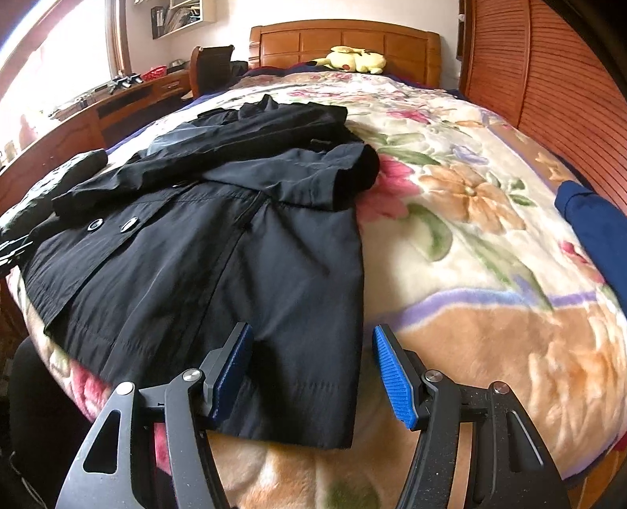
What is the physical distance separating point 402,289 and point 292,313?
2.75 inches

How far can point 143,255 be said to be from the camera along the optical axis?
0.566 ft

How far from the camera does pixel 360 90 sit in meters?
0.939

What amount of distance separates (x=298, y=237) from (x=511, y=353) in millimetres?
168

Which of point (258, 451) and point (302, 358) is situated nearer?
point (258, 451)

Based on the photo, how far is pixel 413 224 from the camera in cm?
19.2

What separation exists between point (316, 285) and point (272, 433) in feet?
0.281

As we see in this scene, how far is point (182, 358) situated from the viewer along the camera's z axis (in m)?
0.116

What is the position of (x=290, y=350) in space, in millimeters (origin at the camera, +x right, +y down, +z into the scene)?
(-12, 49, 121)

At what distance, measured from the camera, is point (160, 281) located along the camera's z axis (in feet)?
0.471

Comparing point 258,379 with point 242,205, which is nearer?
point 258,379

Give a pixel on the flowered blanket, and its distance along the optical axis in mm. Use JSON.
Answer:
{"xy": [472, 242], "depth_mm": 175}

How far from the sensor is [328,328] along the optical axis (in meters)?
0.127

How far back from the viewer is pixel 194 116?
0.630 metres

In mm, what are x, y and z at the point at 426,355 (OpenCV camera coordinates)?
(61, 54, 116)

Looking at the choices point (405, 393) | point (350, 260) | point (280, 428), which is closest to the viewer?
point (405, 393)

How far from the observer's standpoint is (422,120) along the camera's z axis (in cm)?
47.0

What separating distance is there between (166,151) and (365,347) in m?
0.363
